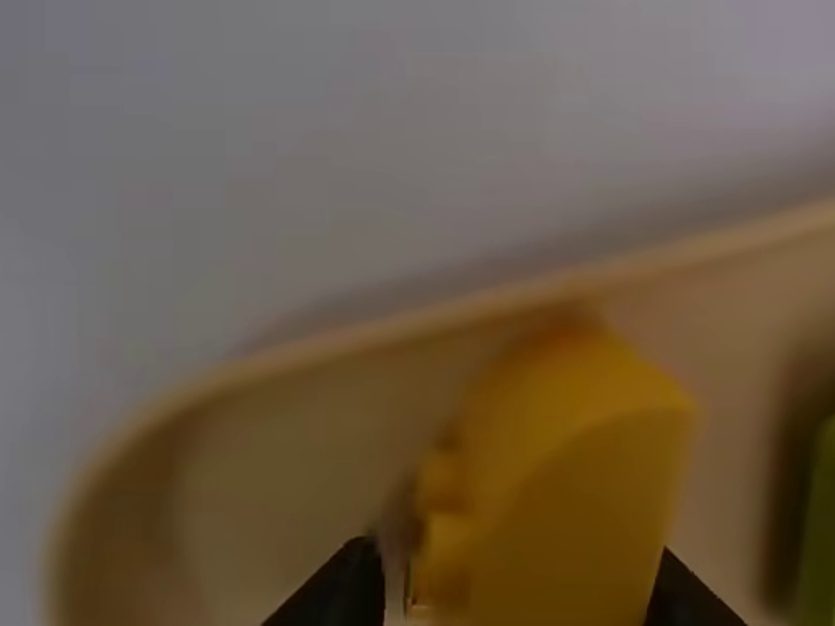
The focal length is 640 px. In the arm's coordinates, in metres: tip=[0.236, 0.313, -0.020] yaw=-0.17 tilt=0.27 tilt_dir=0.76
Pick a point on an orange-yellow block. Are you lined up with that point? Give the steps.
Orange-yellow block: at (568, 547)
Spot straight below the gripper: (502, 573)
Error right in the picture ~ 0.004 m
Error up in the picture ~ 0.018 m
Picture right, in the arm's axes = (cos(yaw), sin(yaw)) = (cos(-0.17), sin(-0.17)) = (0.986, -0.169)
Picture up, in the arm's axes = (-sin(yaw), cos(yaw)) = (0.169, 0.986)
Move = error right * picture right + error up * picture up = 0.004 * (0.986, -0.169) + 0.018 * (0.169, 0.986) = (0.007, 0.017) m
Target = tip + move = (0.236, 0.313) + (0.007, 0.017) = (0.243, 0.330) m
Length of the move = sqrt(0.007**2 + 0.017**2) = 0.018 m
Lined up (within 0.02 m)? 0.018 < 0.02, so yes
